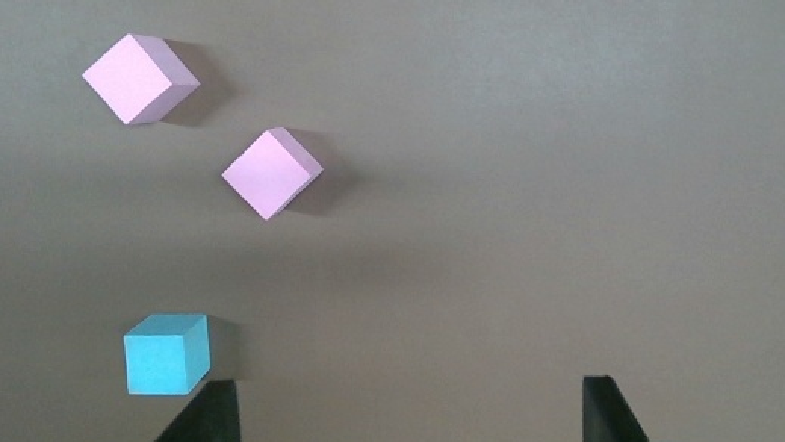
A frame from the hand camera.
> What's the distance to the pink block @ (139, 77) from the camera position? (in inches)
20.6
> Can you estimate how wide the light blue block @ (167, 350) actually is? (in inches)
3.1
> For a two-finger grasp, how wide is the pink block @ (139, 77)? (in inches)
3.0
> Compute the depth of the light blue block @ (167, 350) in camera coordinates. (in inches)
22.2
